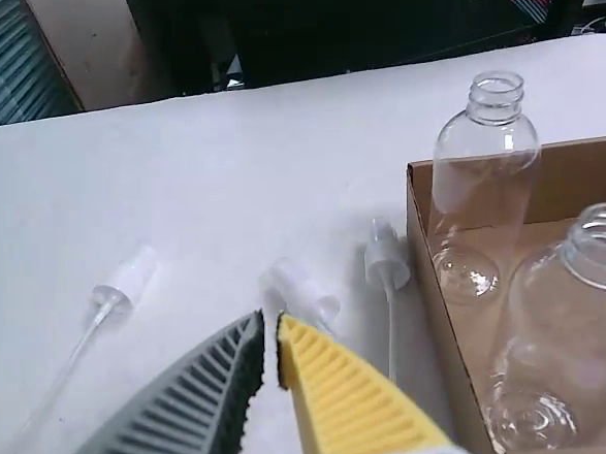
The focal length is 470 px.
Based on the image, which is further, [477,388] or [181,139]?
[181,139]

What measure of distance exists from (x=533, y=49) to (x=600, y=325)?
13.51 inches

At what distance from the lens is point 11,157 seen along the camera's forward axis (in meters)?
0.40

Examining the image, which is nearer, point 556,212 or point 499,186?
point 499,186

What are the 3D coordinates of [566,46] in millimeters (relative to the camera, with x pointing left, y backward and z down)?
(-219, -389, -150)

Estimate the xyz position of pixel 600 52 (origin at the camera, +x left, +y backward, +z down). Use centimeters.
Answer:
(-23.9, -37.5, -14.1)

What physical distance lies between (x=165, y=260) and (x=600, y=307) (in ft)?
0.74

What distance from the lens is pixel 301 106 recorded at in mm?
390

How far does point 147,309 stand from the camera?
0.848 feet

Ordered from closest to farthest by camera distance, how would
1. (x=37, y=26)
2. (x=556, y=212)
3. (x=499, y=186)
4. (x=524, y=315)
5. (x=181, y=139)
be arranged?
1. (x=524, y=315)
2. (x=499, y=186)
3. (x=556, y=212)
4. (x=181, y=139)
5. (x=37, y=26)

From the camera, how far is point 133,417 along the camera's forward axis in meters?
0.09

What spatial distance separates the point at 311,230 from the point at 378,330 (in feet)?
0.26

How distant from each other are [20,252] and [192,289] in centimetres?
13.2

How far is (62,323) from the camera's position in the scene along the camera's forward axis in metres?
0.26

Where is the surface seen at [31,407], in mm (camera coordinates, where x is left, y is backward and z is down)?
(131, -225, 87)

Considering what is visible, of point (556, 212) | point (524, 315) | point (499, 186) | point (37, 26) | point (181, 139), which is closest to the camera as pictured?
point (524, 315)

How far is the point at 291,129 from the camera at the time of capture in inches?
14.47

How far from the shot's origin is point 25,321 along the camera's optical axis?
0.26 metres

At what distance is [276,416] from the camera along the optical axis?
208mm

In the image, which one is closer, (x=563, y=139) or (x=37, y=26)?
(x=563, y=139)

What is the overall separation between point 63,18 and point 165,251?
980 mm

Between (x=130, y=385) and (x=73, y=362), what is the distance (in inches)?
1.47

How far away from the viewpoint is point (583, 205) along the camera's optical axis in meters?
0.26
